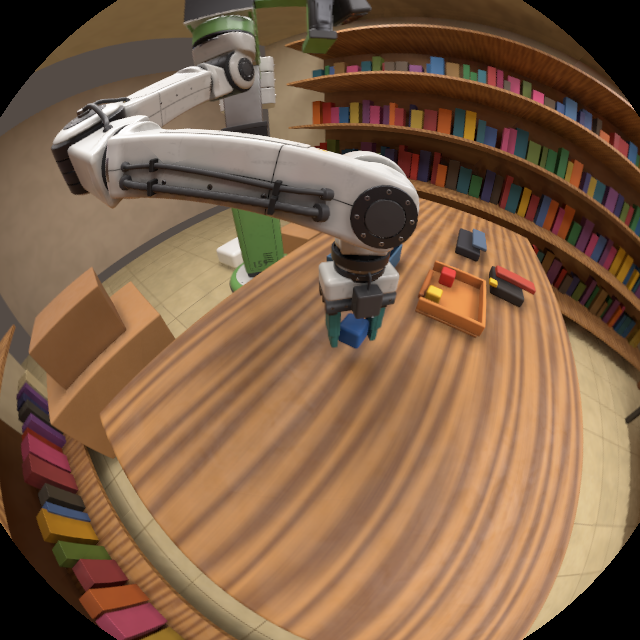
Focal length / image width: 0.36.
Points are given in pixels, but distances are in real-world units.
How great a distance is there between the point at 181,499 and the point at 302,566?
0.186m

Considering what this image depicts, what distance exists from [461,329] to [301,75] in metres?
3.777

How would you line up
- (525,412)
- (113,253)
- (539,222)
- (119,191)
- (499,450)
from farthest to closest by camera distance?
(113,253) > (539,222) > (525,412) > (499,450) > (119,191)

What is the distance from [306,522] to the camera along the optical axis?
204 millimetres

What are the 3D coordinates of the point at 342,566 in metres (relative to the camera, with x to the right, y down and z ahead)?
(0.027, 0.296, 0.157)

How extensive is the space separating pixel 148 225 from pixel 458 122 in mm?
4504

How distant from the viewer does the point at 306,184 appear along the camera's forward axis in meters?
0.123

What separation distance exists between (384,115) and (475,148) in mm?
974

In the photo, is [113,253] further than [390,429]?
Yes

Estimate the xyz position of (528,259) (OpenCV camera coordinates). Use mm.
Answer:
(930, -270, 691)

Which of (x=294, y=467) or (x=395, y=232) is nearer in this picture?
(x=395, y=232)

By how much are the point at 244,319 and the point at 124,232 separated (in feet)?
12.938

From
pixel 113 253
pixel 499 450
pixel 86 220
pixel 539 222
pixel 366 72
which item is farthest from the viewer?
pixel 113 253

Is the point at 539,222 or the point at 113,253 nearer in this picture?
the point at 539,222

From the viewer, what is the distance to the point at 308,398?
1.096 feet

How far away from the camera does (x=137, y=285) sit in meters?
2.011

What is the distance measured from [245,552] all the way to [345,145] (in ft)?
10.650

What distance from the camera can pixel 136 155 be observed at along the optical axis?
3.71 inches

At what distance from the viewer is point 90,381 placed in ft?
2.061

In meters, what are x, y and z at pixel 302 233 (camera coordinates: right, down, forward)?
(-0.148, -0.731, 1.830)

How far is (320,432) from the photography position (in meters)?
0.295

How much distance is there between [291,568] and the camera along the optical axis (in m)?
0.155

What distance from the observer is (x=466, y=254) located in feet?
2.083
